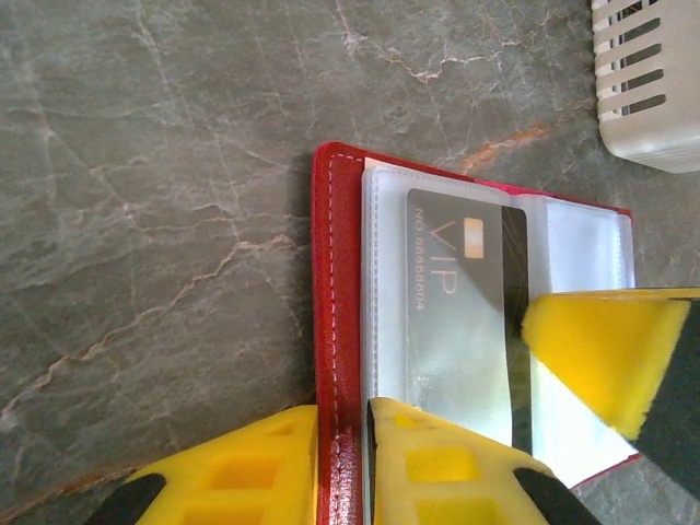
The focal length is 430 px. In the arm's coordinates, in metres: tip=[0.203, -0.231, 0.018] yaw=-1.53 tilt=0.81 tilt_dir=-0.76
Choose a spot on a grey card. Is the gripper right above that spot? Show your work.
Grey card: at (454, 317)
Spot straight below the gripper: (345, 421)
Offset right in the image: about 0.034 m
Offset up in the image: about 0.022 m
Image right, in the arm's axes = (cos(yaw), sin(yaw)) = (cos(-1.53), sin(-1.53)) = (0.041, -0.999)
Image up, in the arm's axes = (-sin(yaw), cos(yaw)) = (0.999, 0.041)
Move = offset right * image right + offset up * image up = 0.034 * (0.041, -0.999) + 0.022 * (0.999, 0.041) = (0.023, -0.033) m
Target = tip + move = (0.203, -0.231) + (0.023, -0.033) = (0.226, -0.264) m
Distance to move = sqrt(0.023^2 + (-0.033)^2) = 0.040 m
Lined up (within 0.02 m)? 0.040 >= 0.02, so no
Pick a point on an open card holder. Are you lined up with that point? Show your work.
Open card holder: at (334, 328)
Spot straight below the gripper: (345, 421)
Offset right in the image: about -0.002 m
Offset up in the image: about 0.020 m
Image right, in the arm's axes = (cos(yaw), sin(yaw)) = (cos(-1.53), sin(-1.53)) = (0.041, -0.999)
Image up, in the arm's axes = (-sin(yaw), cos(yaw)) = (0.999, 0.041)
Move = offset right * image right + offset up * image up = -0.002 * (0.041, -0.999) + 0.020 * (0.999, 0.041) = (0.020, 0.003) m
Target = tip + move = (0.203, -0.231) + (0.020, 0.003) = (0.223, -0.228) m
Distance to move = sqrt(0.020^2 + 0.003^2) = 0.02022 m
Lined up (within 0.02 m)? 0.02022 >= 0.02, so no
